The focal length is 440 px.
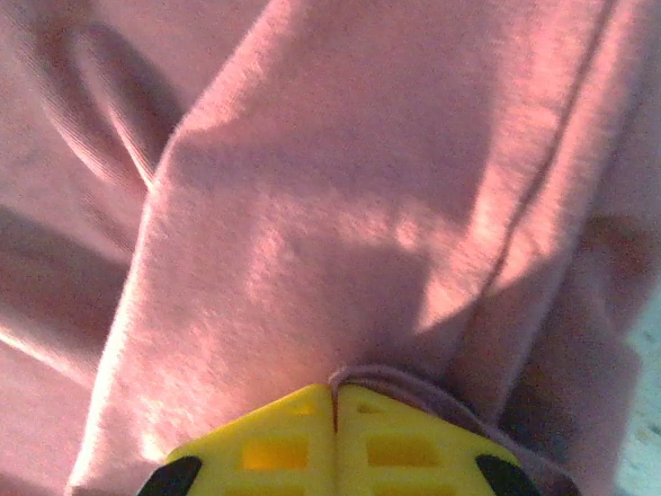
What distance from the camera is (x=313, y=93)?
0.307ft

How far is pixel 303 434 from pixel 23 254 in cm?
12.7

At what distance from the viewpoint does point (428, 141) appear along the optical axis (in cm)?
9.2

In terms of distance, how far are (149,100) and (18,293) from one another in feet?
0.236

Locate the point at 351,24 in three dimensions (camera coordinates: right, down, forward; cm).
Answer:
(0.4, -4.7, 9.1)

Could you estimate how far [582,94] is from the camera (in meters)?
0.085

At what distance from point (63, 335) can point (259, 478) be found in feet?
0.319

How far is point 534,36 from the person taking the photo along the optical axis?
0.087 m

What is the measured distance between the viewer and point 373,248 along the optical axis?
3.60 inches

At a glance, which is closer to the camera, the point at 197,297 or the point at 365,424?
the point at 365,424

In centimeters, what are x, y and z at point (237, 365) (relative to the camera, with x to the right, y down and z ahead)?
(-2.0, 2.6, 9.6)

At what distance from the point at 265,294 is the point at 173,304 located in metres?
0.022

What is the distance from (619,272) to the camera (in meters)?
0.096

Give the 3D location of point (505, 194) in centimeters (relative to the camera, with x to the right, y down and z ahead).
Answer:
(3.5, -1.1, 8.8)

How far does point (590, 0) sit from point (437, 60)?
0.098ft

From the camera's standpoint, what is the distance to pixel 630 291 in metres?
0.096

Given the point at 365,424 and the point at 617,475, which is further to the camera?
the point at 617,475

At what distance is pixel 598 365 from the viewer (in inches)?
3.78

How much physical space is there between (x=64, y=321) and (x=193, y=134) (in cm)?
7.7

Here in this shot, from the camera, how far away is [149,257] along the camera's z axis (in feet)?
0.324
